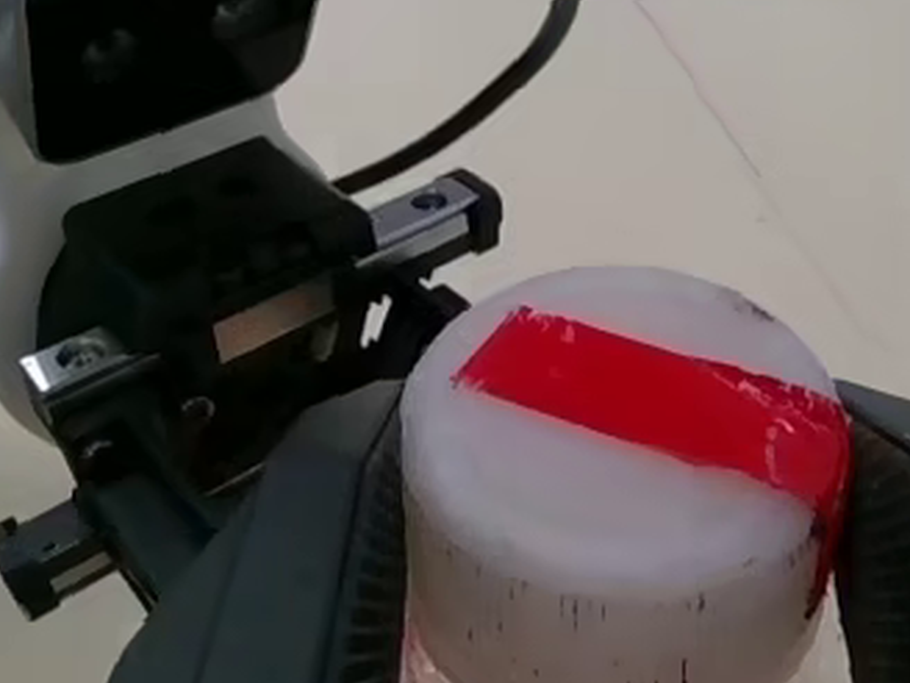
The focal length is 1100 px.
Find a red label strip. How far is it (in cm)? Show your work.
Pixel: (717, 415)
Edges: (514, 311), (841, 511)
Apparent size = sqrt((841 - 514)**2 + (511 - 311)**2) = 383 px
Real size ~ 3.2 cm
Distance = focal length * real size / apparent size = 1100 * 3.2 / 383 = 9.2 cm
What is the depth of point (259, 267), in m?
0.16
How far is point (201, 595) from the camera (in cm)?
6.9
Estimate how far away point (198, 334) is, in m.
0.16
